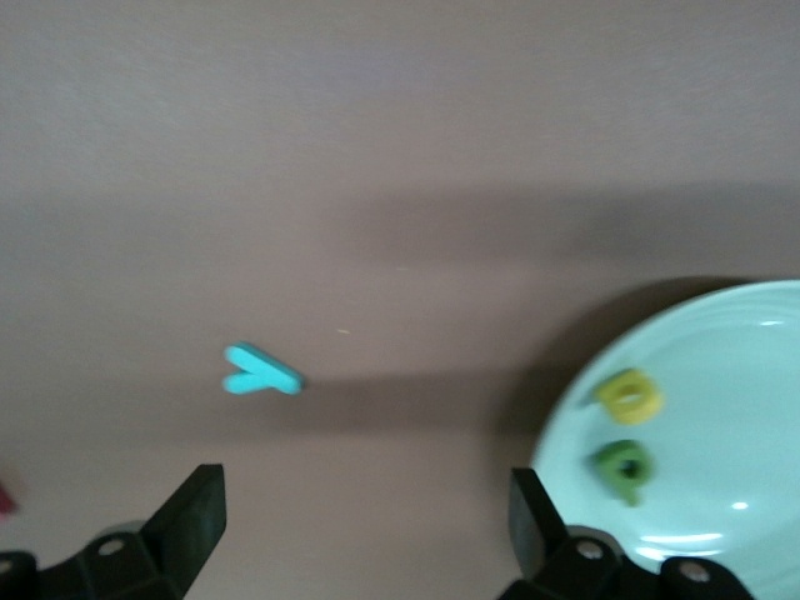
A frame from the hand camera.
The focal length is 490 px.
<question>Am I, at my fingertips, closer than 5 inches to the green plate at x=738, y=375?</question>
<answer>no</answer>
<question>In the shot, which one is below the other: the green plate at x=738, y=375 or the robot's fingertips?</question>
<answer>the robot's fingertips</answer>
